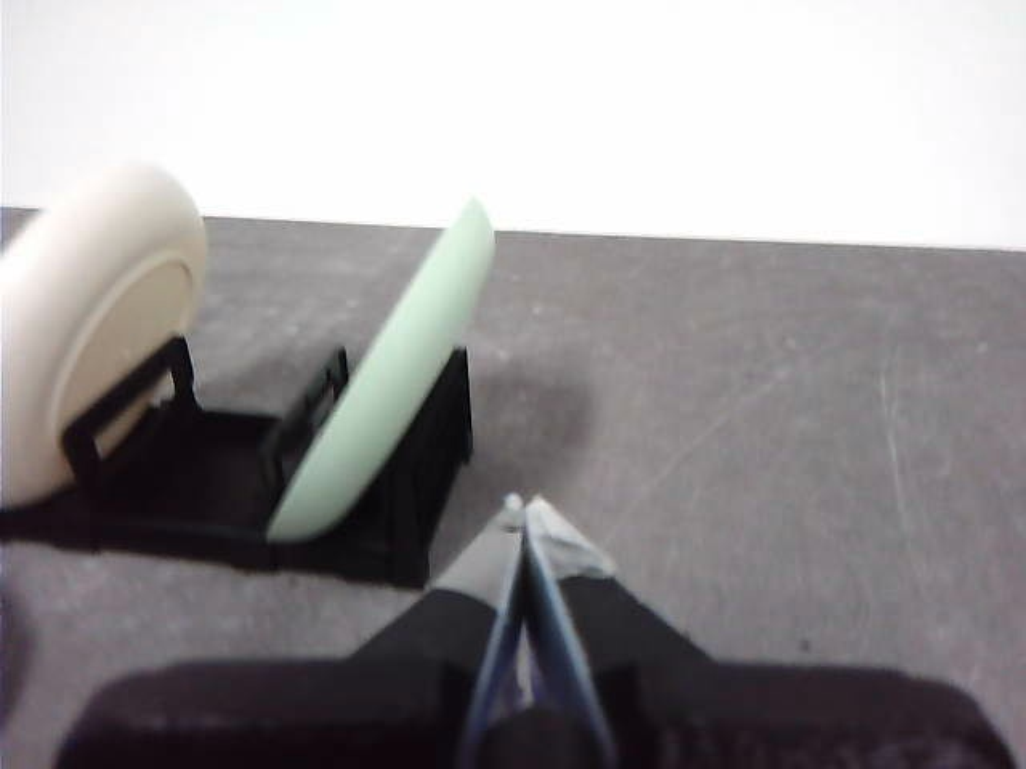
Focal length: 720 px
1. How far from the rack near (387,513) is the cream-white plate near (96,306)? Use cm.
16.1 cm
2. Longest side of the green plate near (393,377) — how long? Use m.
0.166 m
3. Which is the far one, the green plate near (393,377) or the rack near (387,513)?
the rack
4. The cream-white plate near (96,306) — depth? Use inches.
12.9 in
